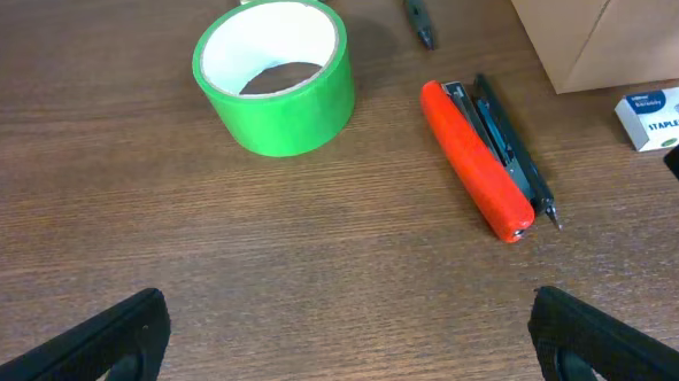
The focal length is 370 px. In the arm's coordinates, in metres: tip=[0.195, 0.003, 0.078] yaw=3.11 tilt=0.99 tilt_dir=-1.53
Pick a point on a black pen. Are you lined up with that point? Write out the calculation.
Black pen: pixel (414, 4)
Going straight down, the gripper lands at: (372, 345)
Error right in the image ≈ 0.035 m
Error up in the image ≈ 0.236 m
Image right, in the arm's axes = (cos(yaw), sin(yaw)) = (cos(3.11), sin(3.11)) = (-1.000, 0.032)
Image up, in the arm's axes = (-sin(yaw), cos(yaw)) = (-0.032, -1.000)
Move = error right × image right + error up × image up = 0.035 × (-1.000, 0.032) + 0.236 × (-0.032, -1.000) = (-0.043, -0.235) m
Goal = tip + move = (0.195, 0.003) + (-0.043, -0.235) = (0.152, -0.232) m
Length of the move = √((-0.043)² + (-0.235)²) = 0.239 m
Lined up (within 0.02 m)? 0.239 ≥ 0.02, so no
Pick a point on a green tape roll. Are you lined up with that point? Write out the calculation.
Green tape roll: pixel (283, 30)
Going straight down, the gripper lands at: (372, 345)
Error right in the image ≈ -0.055 m
Error up in the image ≈ 0.187 m
Image right, in the arm's axes = (cos(yaw), sin(yaw)) = (cos(3.11), sin(3.11)) = (-1.000, 0.032)
Image up, in the arm's axes = (-sin(yaw), cos(yaw)) = (-0.032, -1.000)
Move = error right × image right + error up × image up = -0.055 × (-1.000, 0.032) + 0.187 × (-0.032, -1.000) = (0.049, -0.189) m
Goal = tip + move = (0.195, 0.003) + (0.049, -0.189) = (0.244, -0.186) m
Length of the move = √(0.049² + (-0.189)²) = 0.195 m
Lined up (within 0.02 m)? 0.195 ≥ 0.02, so no
